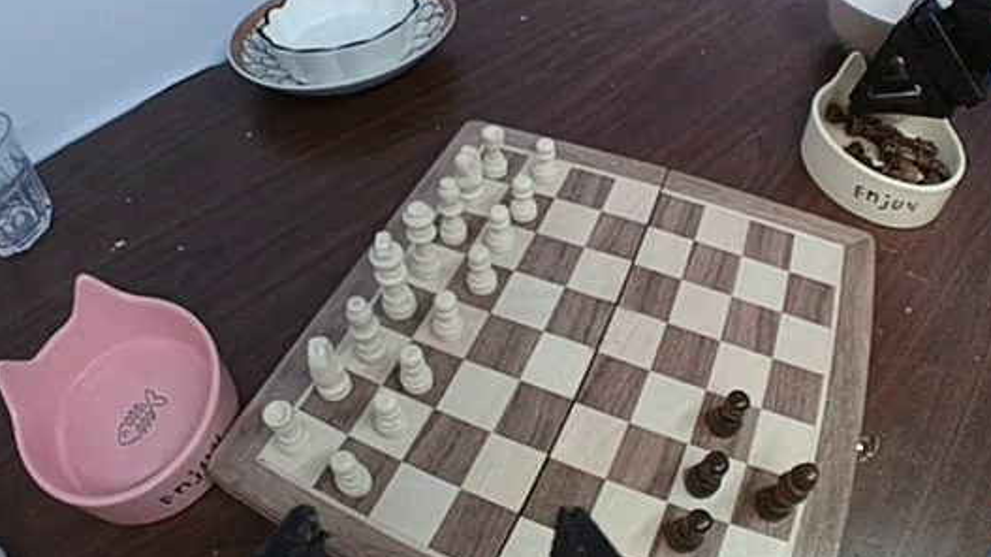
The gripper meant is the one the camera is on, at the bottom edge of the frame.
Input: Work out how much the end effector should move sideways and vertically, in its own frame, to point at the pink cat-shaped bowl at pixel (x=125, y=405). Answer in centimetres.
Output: left: 17.8cm, then down: 14.7cm
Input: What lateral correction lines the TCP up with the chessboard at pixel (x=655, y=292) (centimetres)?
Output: right: 11.5cm
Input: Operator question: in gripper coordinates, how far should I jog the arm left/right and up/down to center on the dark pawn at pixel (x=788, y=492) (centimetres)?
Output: right: 14.1cm, then down: 10.4cm
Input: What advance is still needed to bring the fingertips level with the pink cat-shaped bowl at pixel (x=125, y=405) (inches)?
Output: 7.1in
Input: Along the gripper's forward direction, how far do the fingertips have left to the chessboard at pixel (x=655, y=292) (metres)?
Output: 0.213m
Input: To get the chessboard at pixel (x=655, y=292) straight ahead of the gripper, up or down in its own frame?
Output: down
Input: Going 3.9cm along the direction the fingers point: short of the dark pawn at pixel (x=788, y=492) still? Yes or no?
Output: yes
